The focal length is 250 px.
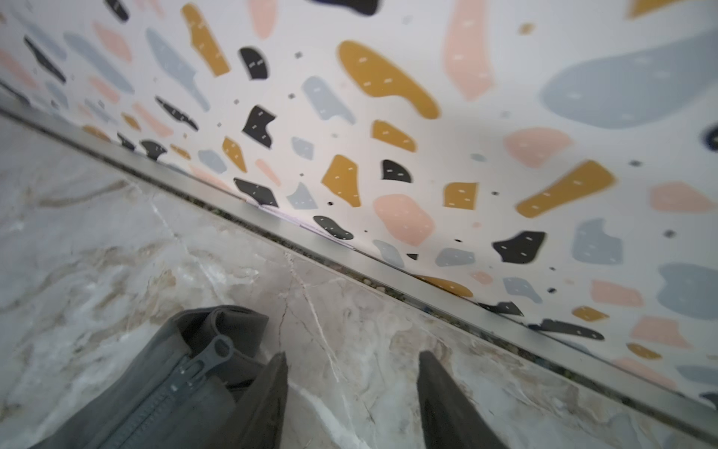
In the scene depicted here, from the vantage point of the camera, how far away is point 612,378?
23.1 cm

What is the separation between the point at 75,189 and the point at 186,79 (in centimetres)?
20.8

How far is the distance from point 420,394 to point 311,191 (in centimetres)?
19.5

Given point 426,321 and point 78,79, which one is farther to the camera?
point 78,79

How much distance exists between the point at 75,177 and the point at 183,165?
0.119m

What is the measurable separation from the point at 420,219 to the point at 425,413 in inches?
6.03

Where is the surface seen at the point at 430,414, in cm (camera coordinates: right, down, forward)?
(2.5, 5.7, 7.9)

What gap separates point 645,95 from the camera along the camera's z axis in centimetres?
10.7

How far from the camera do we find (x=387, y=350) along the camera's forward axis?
8.58 inches

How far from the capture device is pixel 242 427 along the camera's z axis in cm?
6.1

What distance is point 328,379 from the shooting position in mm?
203

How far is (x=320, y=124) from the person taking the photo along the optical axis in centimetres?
19.0

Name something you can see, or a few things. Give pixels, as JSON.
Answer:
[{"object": "collar", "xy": [229, 323]}, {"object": "zipper slider", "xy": [217, 350]}]

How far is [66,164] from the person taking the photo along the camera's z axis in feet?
1.002

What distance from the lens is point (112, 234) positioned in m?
0.261

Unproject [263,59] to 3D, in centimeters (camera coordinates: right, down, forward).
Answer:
(-6.0, -10.2, 16.7)

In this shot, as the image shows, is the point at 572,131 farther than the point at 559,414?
No

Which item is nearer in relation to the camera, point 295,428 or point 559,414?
point 295,428
